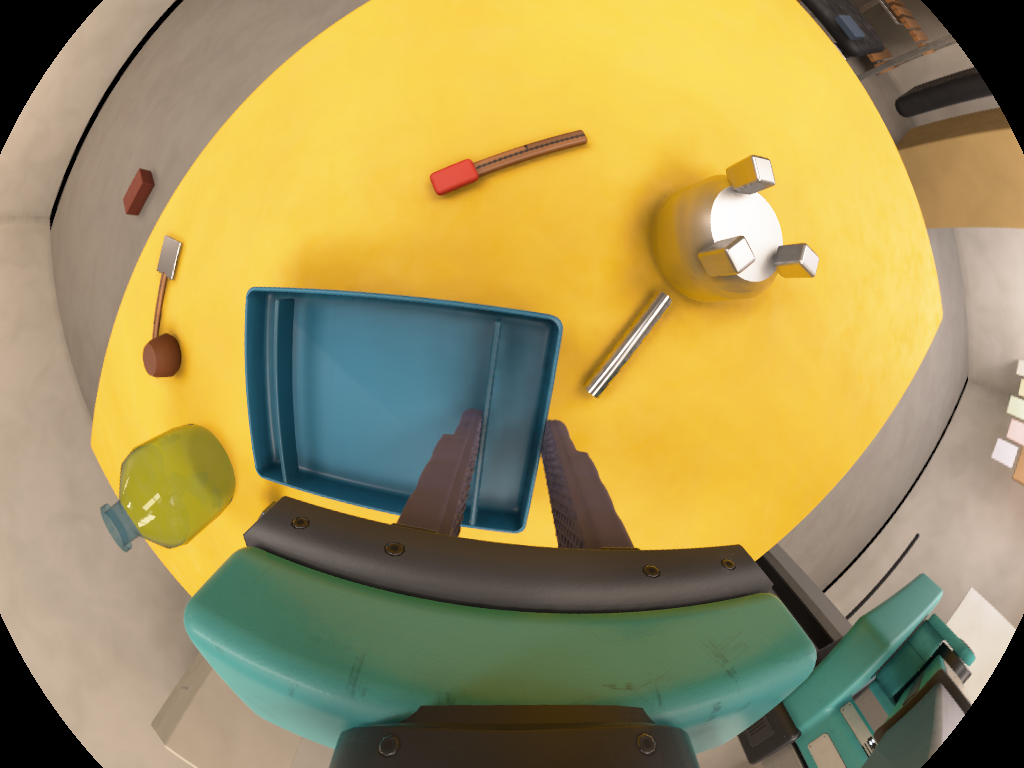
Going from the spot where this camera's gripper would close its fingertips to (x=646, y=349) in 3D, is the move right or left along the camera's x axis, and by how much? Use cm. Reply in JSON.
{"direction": "right", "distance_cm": 10.9}

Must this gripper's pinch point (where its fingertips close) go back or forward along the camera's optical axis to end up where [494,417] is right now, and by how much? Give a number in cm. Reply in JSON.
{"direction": "forward", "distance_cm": 2.0}

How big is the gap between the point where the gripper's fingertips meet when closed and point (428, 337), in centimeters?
8.2

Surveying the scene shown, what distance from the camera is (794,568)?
2.210 ft

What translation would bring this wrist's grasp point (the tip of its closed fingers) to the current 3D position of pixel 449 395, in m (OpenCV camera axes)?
(-0.042, -0.022, 0.017)

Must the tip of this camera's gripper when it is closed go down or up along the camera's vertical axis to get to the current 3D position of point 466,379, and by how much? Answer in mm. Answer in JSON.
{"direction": "up", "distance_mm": 33}

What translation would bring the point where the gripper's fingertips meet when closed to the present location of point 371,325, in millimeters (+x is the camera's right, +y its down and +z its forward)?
(-95, -69, 5)

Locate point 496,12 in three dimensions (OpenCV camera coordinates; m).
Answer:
(-0.015, -0.354, 0.181)

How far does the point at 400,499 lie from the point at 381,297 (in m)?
0.146

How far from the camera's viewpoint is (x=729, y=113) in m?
0.204

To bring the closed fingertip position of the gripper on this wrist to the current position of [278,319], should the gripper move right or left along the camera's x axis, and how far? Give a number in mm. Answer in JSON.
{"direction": "left", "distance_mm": 152}

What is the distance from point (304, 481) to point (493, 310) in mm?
197

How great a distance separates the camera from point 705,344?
25.9 centimetres

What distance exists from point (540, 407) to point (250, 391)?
0.215m

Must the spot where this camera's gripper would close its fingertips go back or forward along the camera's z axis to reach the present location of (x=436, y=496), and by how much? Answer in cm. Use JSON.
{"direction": "back", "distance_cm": 10.1}

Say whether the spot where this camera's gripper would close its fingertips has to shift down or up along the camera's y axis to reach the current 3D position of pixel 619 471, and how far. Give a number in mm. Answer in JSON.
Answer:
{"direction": "down", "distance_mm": 48}

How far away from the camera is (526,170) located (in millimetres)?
226

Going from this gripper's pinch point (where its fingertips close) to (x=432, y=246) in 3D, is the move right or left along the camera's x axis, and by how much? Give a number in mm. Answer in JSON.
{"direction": "left", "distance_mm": 61}

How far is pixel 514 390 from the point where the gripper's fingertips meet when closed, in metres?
0.030

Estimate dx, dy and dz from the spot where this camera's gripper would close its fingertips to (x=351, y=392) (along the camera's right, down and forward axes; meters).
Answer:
(-0.114, -0.024, 0.016)
